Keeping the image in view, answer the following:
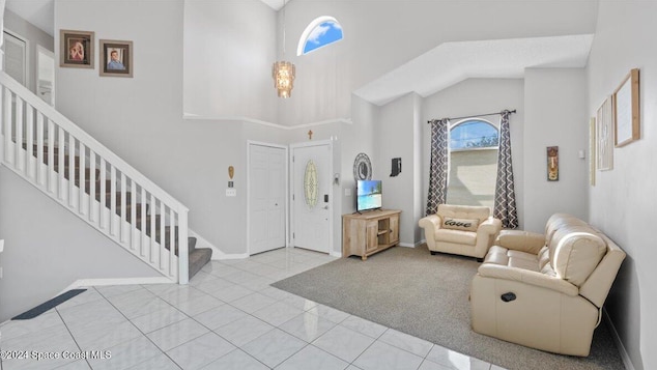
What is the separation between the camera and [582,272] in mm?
2125

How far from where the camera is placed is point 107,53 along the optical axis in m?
4.44

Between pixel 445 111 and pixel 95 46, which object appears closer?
pixel 95 46

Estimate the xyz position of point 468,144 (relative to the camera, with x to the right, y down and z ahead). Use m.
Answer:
(2.75, -0.79, 5.64)

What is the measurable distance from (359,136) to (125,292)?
4252mm

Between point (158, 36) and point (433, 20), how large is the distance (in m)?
4.32

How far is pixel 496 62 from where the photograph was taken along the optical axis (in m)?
4.53

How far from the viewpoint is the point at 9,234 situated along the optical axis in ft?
10.2

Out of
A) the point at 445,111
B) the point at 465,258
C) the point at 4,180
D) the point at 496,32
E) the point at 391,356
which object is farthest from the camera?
the point at 445,111

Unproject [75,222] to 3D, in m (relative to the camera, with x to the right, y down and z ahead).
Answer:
(-2.97, 0.44, 3.35)

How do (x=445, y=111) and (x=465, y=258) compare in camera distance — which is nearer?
(x=465, y=258)

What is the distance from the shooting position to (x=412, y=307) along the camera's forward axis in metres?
2.97

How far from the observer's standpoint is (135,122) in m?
4.53

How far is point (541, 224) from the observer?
4463mm

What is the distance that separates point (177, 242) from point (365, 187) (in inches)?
124

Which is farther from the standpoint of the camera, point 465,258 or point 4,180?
point 465,258

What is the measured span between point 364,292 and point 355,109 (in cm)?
342

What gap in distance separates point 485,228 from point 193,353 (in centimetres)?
429

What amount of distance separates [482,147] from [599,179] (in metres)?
2.46

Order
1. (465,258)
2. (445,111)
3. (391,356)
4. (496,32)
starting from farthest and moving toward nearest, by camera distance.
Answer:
(445,111), (465,258), (496,32), (391,356)

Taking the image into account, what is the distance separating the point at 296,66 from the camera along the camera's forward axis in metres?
6.29

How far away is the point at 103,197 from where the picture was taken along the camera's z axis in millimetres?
3371

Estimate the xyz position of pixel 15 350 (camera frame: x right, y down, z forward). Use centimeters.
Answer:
(-239, 126, 218)
